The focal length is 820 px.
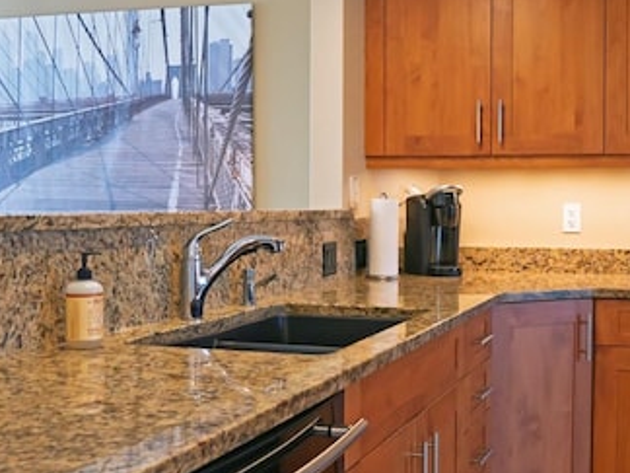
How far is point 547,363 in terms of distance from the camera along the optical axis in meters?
2.65

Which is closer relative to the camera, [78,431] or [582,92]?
[78,431]

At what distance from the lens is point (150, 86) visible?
390 centimetres

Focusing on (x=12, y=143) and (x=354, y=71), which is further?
(x=12, y=143)

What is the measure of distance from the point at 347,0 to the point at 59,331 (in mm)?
1823

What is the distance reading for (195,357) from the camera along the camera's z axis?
5.20 feet

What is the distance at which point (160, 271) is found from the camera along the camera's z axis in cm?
199

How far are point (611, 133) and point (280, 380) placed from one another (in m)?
2.03

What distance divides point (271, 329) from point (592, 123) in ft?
4.83

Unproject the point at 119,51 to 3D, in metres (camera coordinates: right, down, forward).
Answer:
(-0.89, -0.86, 3.98)

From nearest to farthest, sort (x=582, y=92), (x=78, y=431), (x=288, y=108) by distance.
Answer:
(x=78, y=431) < (x=582, y=92) < (x=288, y=108)

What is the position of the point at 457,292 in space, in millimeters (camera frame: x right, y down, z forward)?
(448, 177, 2548)

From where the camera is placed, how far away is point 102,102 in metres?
4.01

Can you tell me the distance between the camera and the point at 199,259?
6.76 ft

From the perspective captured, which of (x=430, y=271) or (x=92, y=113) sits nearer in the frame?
(x=430, y=271)

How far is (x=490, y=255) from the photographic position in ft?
11.1

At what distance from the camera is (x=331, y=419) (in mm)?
1416

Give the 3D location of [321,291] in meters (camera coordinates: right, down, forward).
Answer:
(0.03, 0.17, 2.63)

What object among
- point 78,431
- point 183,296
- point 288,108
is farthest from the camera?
point 288,108

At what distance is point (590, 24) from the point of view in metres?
2.92

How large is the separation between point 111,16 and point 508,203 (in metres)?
2.06

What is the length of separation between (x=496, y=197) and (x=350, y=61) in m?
0.84

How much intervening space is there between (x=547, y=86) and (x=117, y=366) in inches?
81.3
